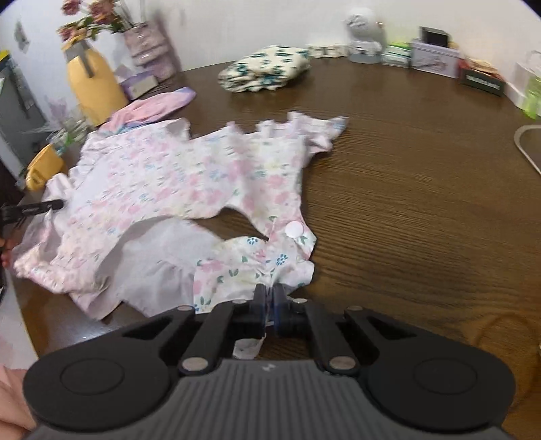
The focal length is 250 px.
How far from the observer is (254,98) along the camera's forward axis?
396 mm

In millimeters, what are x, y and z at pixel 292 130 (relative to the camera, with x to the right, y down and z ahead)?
(26, -115, 277)

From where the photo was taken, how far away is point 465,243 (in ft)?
0.531

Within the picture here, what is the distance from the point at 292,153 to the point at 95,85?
0.690 meters

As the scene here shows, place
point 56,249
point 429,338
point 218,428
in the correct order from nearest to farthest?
point 218,428 → point 429,338 → point 56,249

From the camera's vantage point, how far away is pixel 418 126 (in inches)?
10.31

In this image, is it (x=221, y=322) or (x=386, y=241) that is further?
(x=386, y=241)

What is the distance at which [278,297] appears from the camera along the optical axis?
0.113m

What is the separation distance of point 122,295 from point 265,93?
1.249 feet

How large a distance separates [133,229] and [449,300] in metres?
0.299

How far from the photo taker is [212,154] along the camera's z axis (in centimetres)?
27.6

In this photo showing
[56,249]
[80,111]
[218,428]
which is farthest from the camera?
[80,111]

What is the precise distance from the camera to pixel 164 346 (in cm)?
6.1

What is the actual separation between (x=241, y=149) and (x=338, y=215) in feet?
0.433

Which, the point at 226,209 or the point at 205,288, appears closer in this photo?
the point at 205,288

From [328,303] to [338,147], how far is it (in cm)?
17.5

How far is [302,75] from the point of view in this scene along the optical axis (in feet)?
1.412

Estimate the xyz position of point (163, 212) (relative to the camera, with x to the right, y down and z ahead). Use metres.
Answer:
(-0.114, -0.018, 0.252)

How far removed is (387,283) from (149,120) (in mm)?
501

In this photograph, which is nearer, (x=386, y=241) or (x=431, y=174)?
(x=386, y=241)

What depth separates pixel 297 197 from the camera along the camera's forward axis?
215 millimetres

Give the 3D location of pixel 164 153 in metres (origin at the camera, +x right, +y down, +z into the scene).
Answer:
(-0.151, -0.108, 0.328)

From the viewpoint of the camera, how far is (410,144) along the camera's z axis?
244mm
